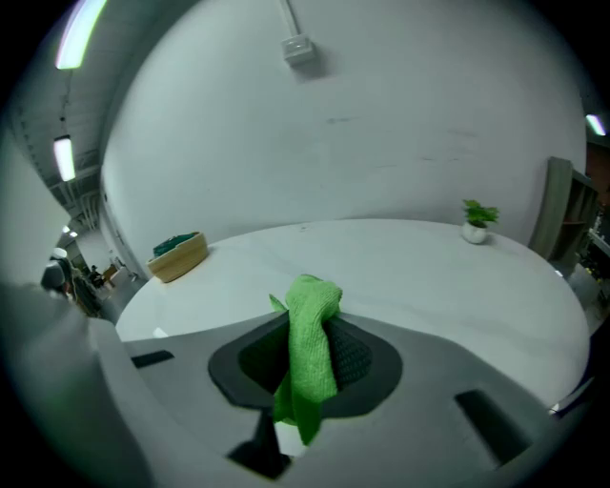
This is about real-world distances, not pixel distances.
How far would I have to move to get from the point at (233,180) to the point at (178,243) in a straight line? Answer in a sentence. It comes to 31.3 cm.
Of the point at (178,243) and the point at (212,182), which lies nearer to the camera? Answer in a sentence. Pretty sure it's the point at (178,243).
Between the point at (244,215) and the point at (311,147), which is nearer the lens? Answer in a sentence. That would be the point at (311,147).
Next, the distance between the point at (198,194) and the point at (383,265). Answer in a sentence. The distance is about 80.8 cm.
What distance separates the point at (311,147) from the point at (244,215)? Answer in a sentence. That's roughly 38.2 cm.
